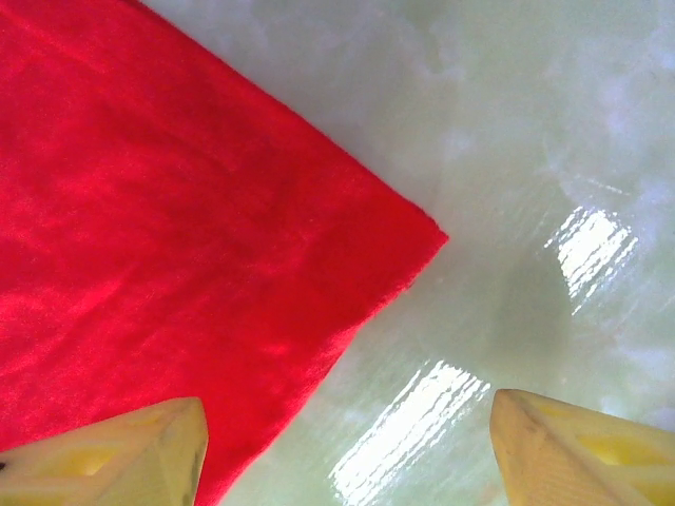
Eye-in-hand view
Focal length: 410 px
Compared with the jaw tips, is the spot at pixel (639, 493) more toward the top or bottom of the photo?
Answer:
Bottom.
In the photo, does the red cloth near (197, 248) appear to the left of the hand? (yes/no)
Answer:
Yes.
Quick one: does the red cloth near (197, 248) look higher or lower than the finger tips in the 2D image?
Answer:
Higher.
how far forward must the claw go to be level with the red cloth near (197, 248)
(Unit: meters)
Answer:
0.036
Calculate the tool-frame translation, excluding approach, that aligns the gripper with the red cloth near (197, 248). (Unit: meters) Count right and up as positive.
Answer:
[-0.042, 0.025]
